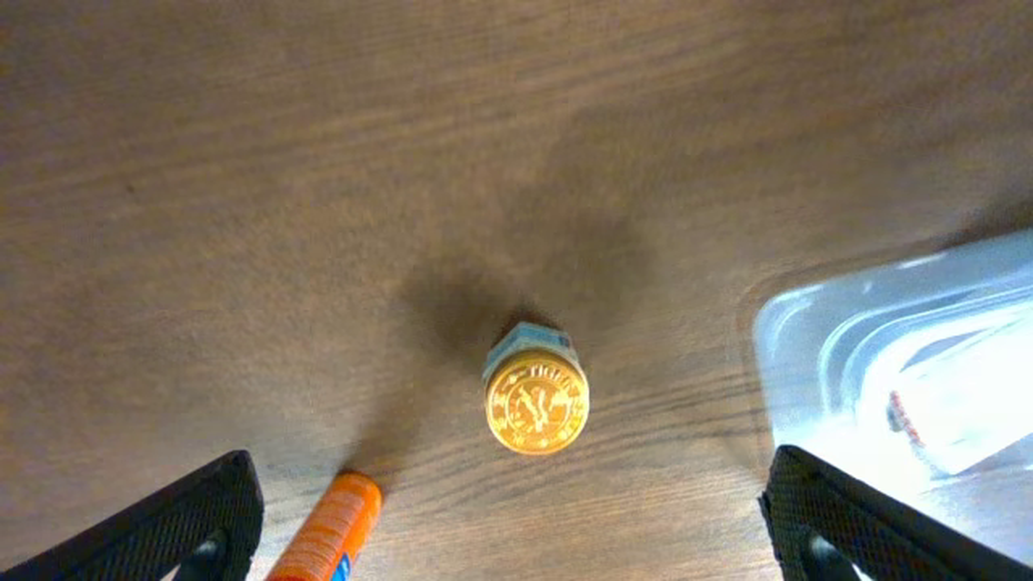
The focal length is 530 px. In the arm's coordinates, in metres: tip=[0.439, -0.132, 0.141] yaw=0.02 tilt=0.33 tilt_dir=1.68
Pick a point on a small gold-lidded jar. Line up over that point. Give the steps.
Small gold-lidded jar: at (536, 394)
Spot straight below the gripper: (523, 344)
Offset right in the picture ~ 0.006 m
Offset up in the picture ~ -0.017 m
Picture right, in the arm's axes = (cos(yaw), sin(yaw)) = (cos(0.02), sin(0.02)) = (1.000, 0.020)
Picture up, in the arm's axes = (-sin(yaw), cos(yaw)) = (-0.020, 1.000)
Move = offset right * picture right + offset up * picture up = 0.006 * (1.000, 0.020) + (-0.017) * (-0.020, 1.000) = (0.006, -0.017) m
Target = tip + move = (0.439, -0.132) + (0.006, -0.017) = (0.445, -0.149) m
Length of the move = sqrt(0.006**2 + (-0.017)**2) = 0.018 m
Already lined up (within 0.02 m)? 0.018 < 0.02, so yes
